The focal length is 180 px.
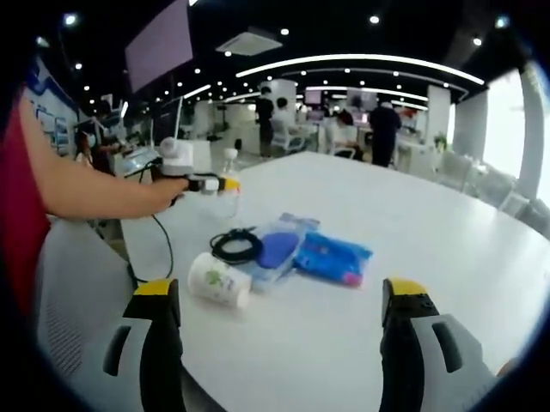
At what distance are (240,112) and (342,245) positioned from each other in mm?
5649

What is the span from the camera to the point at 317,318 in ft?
0.733

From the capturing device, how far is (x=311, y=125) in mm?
3543

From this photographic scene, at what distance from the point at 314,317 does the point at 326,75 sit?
20.418 ft

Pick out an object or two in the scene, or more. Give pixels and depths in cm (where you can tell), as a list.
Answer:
- blue packet (334,257): 30.9 cm
- tipped paper cup (218,281): 22.8 cm
- coiled black cable (237,245)

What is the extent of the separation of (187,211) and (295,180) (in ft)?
1.405

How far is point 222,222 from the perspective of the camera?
0.459 m

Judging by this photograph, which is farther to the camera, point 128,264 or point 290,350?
point 128,264

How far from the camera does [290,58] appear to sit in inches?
141.78

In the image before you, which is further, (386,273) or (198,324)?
(386,273)

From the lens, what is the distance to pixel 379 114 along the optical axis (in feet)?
6.903

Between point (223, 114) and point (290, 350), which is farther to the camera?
point (223, 114)

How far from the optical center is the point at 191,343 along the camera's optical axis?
175 mm

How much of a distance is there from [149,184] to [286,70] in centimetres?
600.9

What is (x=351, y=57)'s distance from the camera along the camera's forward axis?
112.24 inches

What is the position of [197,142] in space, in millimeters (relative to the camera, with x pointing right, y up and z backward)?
(-965, 720, -1935)

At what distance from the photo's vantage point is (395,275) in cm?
27.7

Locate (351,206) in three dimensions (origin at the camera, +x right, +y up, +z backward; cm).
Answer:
(22.7, -1.2, -53.1)
